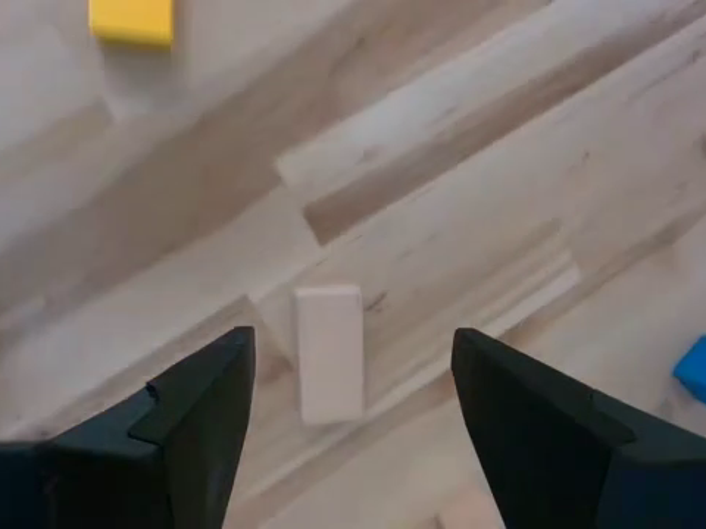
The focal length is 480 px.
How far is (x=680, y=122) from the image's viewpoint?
0.262 metres

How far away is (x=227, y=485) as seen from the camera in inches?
3.29

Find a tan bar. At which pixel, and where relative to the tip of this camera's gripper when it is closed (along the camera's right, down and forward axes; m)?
(328, 353), offset (-0.014, 0.022, 0.115)

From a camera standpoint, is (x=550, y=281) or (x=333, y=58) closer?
(x=333, y=58)

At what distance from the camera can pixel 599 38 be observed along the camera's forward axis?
241 millimetres

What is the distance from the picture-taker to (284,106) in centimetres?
20.3

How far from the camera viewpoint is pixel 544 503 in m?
0.074

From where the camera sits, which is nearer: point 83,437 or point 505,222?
point 83,437

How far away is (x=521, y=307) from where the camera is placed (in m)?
0.251

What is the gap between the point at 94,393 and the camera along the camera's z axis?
197 millimetres

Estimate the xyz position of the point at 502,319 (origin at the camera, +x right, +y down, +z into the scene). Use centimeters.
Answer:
(7.6, 2.8, 24.9)

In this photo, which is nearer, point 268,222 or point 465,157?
point 268,222

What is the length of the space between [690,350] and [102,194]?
0.322 m

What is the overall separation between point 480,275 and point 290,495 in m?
0.143

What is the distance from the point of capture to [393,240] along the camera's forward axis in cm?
22.6

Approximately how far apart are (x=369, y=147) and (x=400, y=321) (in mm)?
83

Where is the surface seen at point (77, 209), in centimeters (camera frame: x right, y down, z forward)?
(-11.2, -2.2, 18.5)

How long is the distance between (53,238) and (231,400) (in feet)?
0.479
